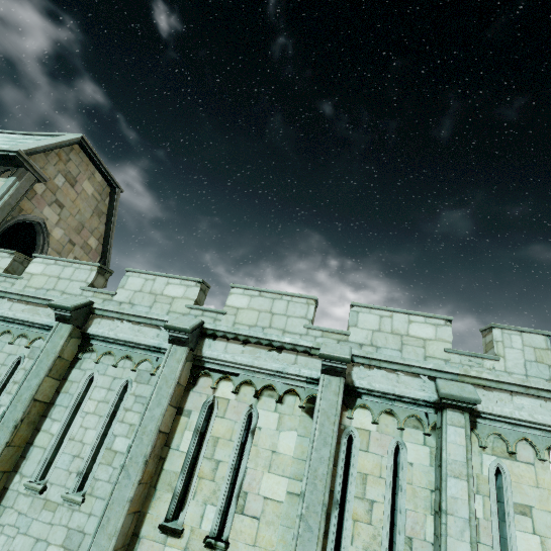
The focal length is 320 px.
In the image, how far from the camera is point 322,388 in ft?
22.1

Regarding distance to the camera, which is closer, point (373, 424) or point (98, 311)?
point (373, 424)

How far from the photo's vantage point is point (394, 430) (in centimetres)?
666

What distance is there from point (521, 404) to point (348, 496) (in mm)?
4006

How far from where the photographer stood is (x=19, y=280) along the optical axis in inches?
388

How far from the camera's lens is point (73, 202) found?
15152mm

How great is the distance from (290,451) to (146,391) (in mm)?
3704

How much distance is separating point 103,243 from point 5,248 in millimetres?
6125

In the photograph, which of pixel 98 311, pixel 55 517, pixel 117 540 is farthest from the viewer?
pixel 98 311

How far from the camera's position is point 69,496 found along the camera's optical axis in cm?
672

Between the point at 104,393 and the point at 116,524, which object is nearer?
the point at 116,524

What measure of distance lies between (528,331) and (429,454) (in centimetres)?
361

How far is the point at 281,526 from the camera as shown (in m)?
6.07

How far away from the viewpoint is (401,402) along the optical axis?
683 centimetres

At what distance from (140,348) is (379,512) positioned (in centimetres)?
649

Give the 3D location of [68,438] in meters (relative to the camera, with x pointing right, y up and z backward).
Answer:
(-4.71, -3.75, -7.46)

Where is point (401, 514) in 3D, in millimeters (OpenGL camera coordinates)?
(2405, -4542, -5876)

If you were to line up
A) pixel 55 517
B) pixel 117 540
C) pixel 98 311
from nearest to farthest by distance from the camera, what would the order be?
pixel 117 540 → pixel 55 517 → pixel 98 311

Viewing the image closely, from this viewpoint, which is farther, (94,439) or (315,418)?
(94,439)

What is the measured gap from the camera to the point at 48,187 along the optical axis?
13.9m

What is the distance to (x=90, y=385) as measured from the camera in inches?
325

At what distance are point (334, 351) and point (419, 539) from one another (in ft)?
12.1

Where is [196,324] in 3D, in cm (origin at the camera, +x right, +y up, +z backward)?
(-186, -118, -774)
